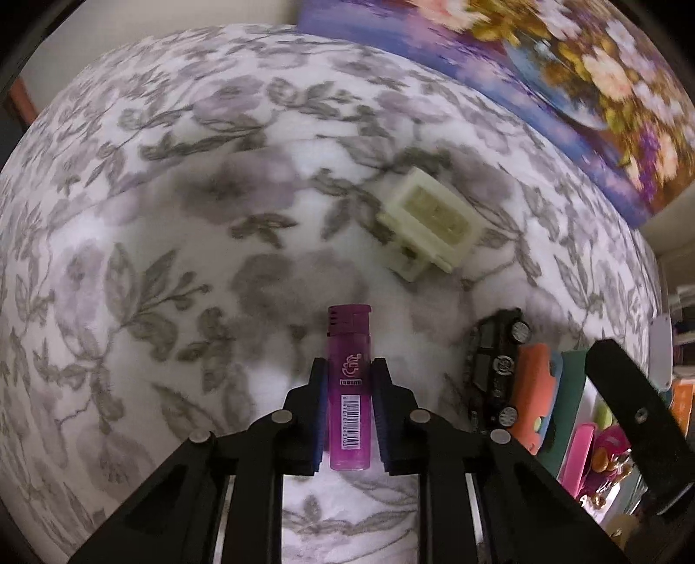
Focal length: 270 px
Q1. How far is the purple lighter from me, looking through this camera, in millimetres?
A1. approximately 114 mm

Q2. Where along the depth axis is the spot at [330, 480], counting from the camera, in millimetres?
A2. approximately 115 mm

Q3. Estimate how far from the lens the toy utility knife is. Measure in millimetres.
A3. I don't see any toy utility knife in this image.

